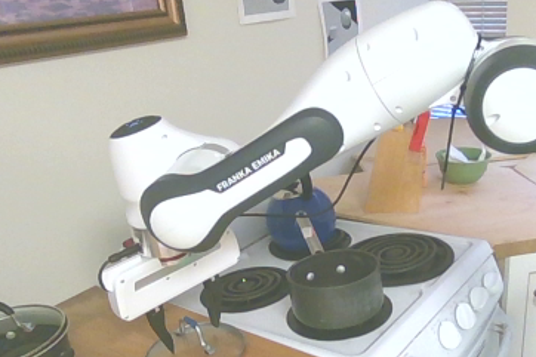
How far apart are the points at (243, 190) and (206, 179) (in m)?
0.042
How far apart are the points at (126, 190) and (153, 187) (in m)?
0.106
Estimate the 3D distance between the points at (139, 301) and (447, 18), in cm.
54.0
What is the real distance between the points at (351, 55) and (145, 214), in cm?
29.2
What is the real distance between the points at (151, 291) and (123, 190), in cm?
15.1
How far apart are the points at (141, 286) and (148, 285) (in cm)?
1.1
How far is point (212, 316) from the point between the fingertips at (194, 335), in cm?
4.1
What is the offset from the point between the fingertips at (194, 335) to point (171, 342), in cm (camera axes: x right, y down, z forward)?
-2.6, 0.4, -4.0
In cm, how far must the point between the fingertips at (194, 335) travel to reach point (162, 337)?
6.5
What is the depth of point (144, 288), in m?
0.811
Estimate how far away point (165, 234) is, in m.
0.667
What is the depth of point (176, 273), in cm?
84.0
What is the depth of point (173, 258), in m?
0.814
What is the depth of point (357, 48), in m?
0.627
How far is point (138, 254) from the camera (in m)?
0.804
